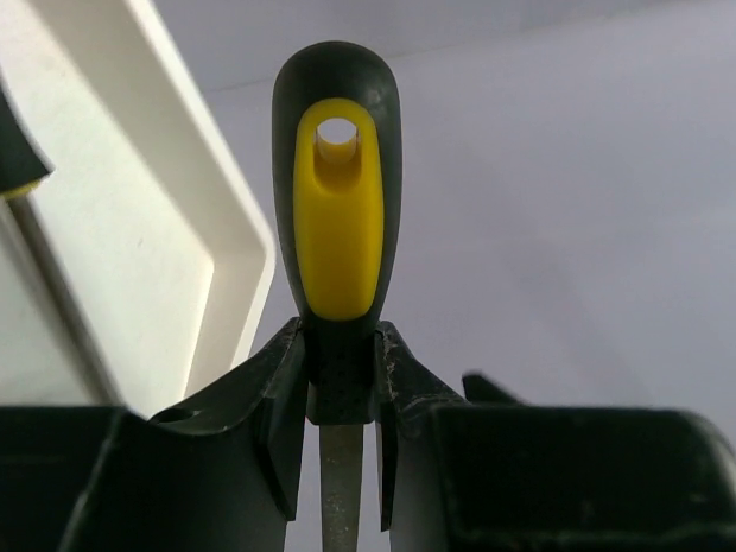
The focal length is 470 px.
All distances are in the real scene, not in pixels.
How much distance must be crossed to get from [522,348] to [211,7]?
503 mm

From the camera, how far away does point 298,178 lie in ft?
0.316

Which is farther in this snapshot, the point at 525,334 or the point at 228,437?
the point at 525,334

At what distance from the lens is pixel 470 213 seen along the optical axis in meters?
0.582

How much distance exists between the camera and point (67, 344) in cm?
17.1

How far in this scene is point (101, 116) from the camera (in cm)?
20.3

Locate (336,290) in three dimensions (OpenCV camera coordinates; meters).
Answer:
(-0.008, 0.003, 0.112)

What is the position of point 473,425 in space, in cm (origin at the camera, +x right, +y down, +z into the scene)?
(0.8, 1.1, 3.6)

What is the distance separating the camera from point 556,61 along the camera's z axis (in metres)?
0.553

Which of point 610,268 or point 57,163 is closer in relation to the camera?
point 57,163

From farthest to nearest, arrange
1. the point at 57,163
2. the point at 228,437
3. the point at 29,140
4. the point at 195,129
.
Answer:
the point at 195,129, the point at 57,163, the point at 29,140, the point at 228,437

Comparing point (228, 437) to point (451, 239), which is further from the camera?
point (451, 239)

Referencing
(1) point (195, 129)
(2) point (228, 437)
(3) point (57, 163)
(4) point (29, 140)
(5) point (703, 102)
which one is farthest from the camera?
(5) point (703, 102)

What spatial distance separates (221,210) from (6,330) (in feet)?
0.447

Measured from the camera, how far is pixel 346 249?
10.5 cm

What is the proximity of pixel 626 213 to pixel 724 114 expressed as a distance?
0.143 m

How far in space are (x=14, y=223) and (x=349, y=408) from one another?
126mm

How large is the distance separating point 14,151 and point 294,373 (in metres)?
0.112

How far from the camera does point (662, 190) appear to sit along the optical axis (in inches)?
21.15

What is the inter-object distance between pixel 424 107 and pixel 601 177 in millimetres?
228

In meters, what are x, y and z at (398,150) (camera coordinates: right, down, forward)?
(0.006, -0.026, 0.098)

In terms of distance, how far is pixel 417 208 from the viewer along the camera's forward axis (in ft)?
1.940

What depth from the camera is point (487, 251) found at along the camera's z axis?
0.582 meters
